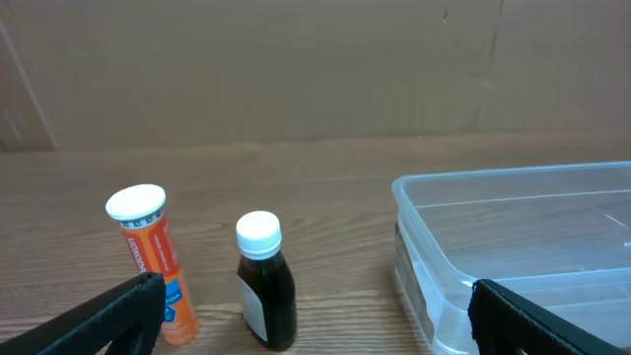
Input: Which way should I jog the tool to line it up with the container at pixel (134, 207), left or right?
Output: left
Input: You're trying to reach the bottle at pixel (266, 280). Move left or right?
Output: left
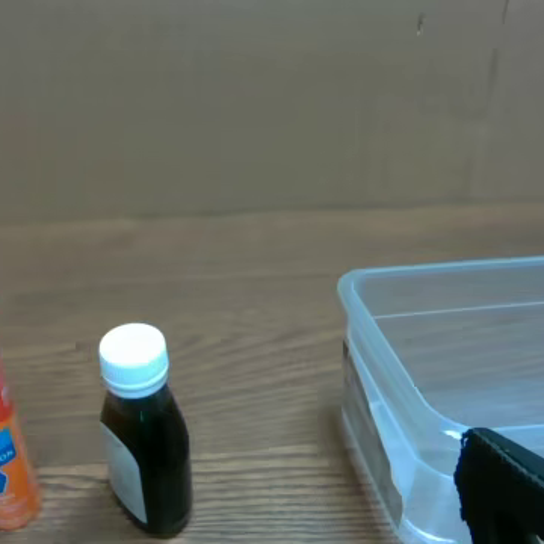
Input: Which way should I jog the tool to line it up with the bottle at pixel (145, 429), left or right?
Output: left
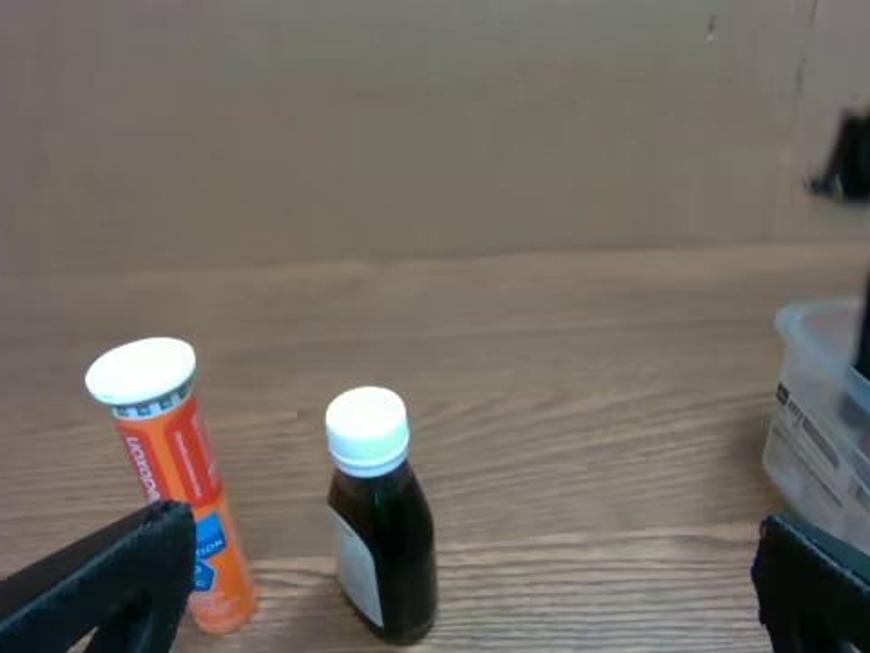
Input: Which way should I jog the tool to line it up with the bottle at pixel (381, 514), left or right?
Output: left
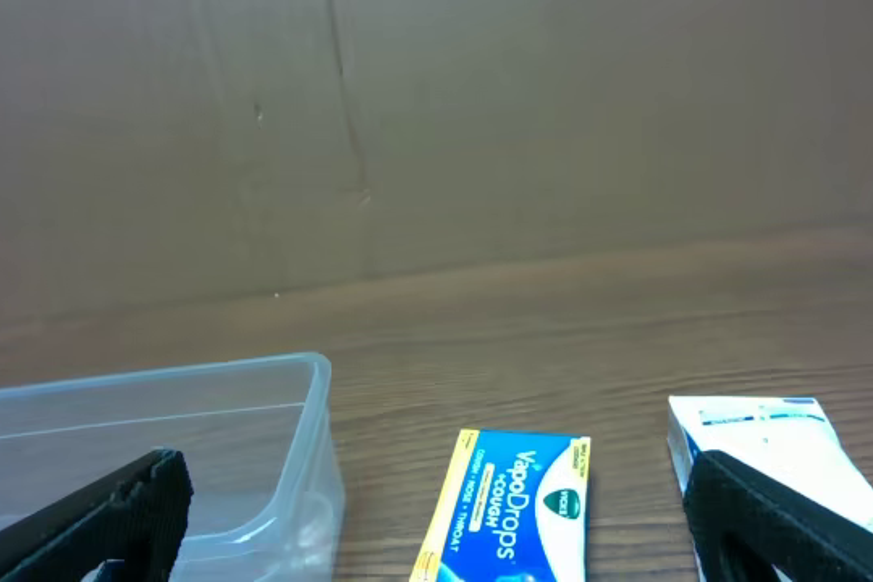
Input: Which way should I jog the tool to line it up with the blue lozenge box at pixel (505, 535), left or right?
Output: right
